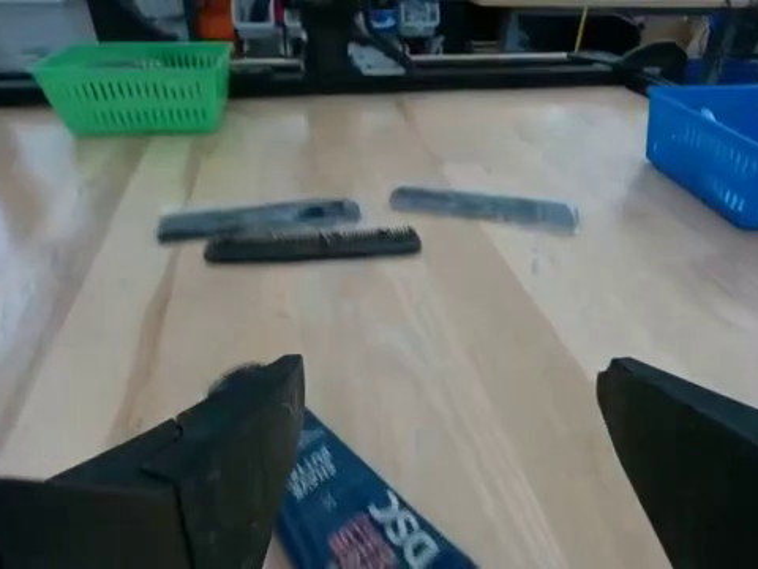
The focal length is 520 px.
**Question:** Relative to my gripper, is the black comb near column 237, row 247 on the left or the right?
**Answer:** Confirmed: left.

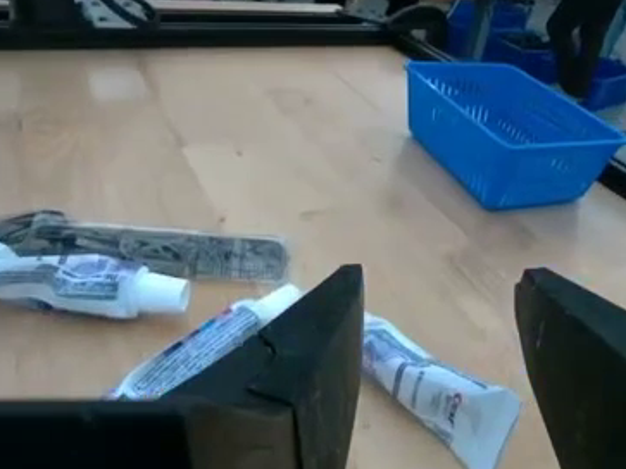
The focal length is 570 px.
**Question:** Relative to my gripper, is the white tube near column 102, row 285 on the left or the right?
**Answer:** Confirmed: left.

